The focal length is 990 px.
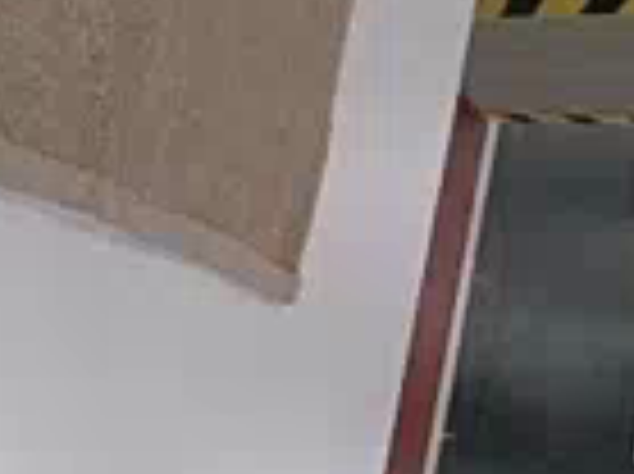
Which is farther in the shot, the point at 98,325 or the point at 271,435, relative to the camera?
the point at 271,435

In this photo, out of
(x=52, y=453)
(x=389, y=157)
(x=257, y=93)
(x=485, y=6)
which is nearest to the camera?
(x=52, y=453)

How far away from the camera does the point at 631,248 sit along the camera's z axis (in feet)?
18.51

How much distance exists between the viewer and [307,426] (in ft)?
1.75

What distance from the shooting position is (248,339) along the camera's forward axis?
1.555 ft

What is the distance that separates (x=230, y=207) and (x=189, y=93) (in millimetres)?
60

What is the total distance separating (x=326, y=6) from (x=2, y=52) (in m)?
0.22

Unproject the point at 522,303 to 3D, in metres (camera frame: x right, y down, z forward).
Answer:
(0.769, 0.256, 3.880)

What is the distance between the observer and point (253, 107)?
1.479ft

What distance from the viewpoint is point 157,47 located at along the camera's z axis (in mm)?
387

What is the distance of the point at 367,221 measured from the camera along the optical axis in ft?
1.88

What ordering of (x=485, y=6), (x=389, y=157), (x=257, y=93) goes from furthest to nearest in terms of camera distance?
(x=485, y=6) → (x=389, y=157) → (x=257, y=93)

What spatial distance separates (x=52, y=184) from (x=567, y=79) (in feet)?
8.41

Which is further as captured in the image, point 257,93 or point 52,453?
point 257,93

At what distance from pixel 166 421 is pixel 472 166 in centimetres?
281.5

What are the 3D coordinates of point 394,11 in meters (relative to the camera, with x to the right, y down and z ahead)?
(0.043, -0.130, 0.582)

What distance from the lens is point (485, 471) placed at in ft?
12.00

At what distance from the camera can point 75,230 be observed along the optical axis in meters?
0.36

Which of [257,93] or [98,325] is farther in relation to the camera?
[257,93]

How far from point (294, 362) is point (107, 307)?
0.16 meters

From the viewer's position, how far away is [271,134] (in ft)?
1.53

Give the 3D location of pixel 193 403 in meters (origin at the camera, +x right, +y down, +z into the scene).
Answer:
(-0.056, 0.074, 0.437)

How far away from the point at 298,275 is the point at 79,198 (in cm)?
17.1
